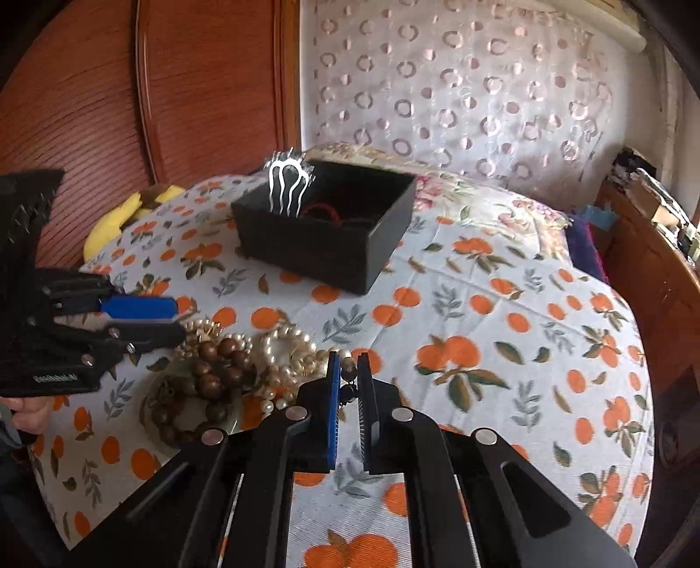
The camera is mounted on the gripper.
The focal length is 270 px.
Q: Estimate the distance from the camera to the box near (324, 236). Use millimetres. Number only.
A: 180
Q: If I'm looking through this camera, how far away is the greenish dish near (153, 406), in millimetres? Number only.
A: 132
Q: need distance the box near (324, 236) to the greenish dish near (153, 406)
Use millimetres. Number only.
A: 167
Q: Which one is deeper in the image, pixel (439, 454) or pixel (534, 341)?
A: pixel (534, 341)
